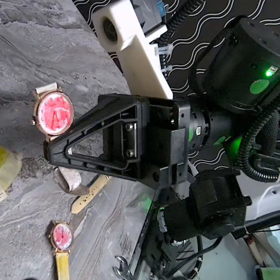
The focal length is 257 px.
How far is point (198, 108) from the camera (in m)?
0.252
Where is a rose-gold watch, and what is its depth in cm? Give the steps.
Location: (55, 114)
Endpoints: (34, 109), (74, 110)
Span in the image = sqrt((74 - 34)^2 + (110 - 109)^2) = 40 px
Physical span: about 2.9 cm
Distance = focal length * physical span / span in the image = 257 * 2.9 / 40 = 18.6 cm
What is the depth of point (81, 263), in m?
0.319
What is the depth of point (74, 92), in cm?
47.9
